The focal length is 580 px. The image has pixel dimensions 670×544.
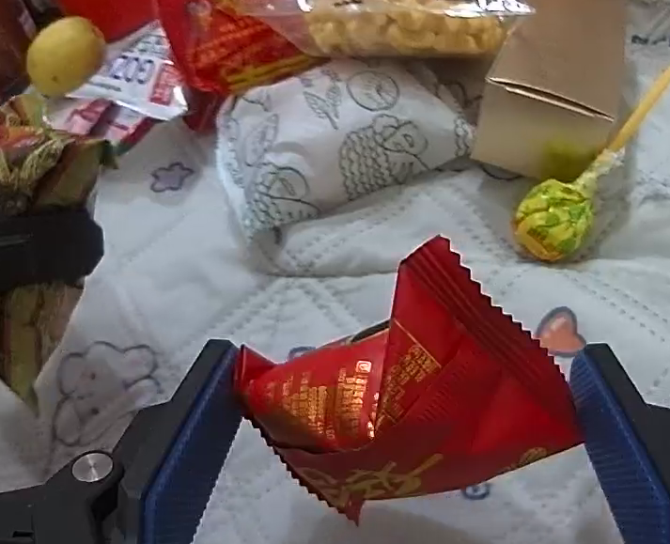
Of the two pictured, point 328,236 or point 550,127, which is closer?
point 550,127

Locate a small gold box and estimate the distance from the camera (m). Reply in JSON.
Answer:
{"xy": [553, 79], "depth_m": 0.173}

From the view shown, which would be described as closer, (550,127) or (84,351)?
(550,127)

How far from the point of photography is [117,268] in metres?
0.24

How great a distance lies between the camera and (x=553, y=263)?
178mm

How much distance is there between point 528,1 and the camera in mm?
202

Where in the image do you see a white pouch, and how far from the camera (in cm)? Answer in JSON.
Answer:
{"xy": [347, 135], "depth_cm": 20.2}

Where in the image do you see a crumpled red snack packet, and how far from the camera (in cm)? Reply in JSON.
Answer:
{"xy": [412, 389], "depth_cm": 9.4}

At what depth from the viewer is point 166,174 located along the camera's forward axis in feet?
0.88

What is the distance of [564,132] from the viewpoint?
0.567 feet

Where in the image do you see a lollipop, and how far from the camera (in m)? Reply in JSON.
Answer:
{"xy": [553, 215], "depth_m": 0.170}

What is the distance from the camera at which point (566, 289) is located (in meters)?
0.17

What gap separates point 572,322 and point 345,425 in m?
0.09

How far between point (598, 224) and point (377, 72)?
105 mm

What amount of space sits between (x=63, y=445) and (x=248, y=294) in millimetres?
92

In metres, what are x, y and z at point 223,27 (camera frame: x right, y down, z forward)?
(-0.053, -0.109, 0.244)

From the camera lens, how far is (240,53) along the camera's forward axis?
24.8 cm

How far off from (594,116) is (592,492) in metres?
0.11

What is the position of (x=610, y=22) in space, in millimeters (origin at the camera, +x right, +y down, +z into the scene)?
(110, -99, 198)

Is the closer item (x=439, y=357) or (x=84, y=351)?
(x=439, y=357)

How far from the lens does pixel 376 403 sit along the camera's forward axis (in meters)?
0.10
